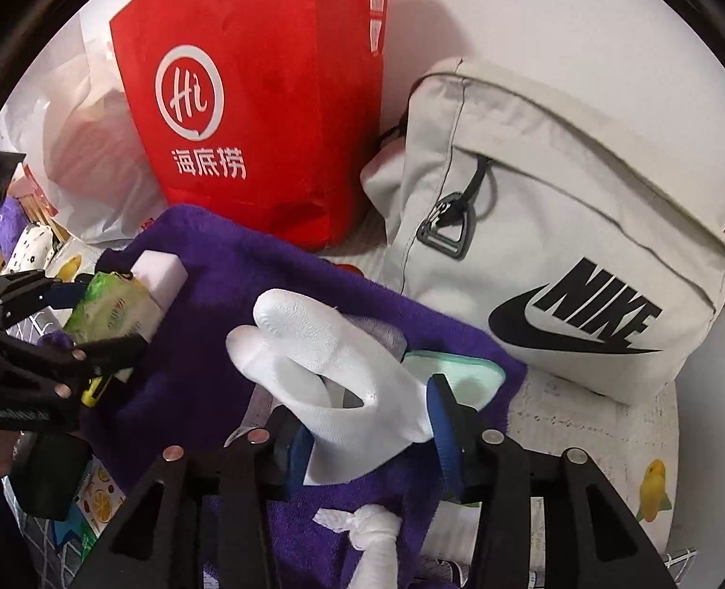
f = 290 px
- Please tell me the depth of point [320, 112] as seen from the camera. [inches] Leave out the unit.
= 6.1
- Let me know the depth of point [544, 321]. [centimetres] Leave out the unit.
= 15.4
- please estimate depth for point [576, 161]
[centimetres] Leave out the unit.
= 11.8
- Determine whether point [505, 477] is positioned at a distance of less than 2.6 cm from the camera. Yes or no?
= No.
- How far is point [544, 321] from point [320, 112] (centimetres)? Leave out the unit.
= 18.8
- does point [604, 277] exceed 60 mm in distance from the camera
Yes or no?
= Yes.
